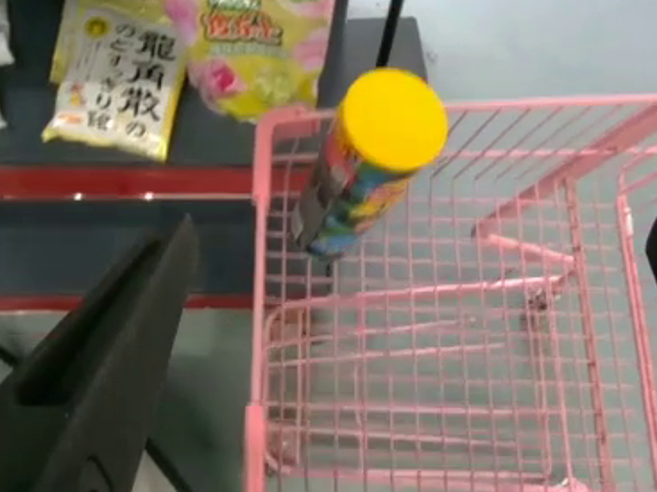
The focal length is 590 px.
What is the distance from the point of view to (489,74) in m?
1.381

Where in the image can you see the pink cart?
(573, 104)

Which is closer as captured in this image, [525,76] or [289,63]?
[289,63]

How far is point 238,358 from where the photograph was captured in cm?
108.3

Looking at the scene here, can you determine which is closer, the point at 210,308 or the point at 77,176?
the point at 77,176

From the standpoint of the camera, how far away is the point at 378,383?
3.456 ft

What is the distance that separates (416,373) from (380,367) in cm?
6.7

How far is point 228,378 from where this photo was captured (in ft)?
3.528

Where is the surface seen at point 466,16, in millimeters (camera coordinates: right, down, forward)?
(333, -552, 1406)

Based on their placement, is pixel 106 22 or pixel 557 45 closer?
pixel 106 22

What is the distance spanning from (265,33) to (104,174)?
0.799 feet

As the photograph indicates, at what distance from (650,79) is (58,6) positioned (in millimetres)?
1320

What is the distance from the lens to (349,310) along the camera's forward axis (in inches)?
42.38

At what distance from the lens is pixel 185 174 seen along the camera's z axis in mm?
667

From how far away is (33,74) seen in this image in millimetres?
679

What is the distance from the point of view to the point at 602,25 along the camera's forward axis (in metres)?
1.432

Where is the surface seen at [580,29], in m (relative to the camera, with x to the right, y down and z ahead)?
(0.627, -0.538, 1.425)

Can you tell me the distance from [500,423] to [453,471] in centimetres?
12.5
